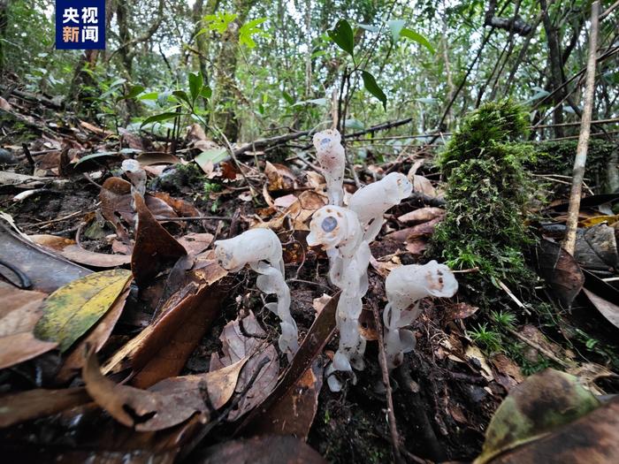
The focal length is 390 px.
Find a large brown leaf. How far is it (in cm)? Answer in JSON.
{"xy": [160, 397], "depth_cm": 15.1}
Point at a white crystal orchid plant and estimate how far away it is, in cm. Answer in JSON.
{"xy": [343, 262], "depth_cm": 18.1}
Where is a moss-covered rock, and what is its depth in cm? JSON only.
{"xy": [487, 196], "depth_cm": 27.0}
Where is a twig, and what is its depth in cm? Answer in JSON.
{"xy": [387, 387], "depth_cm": 16.6}
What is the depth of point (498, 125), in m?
0.287
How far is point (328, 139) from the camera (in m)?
0.197
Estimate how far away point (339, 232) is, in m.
0.152
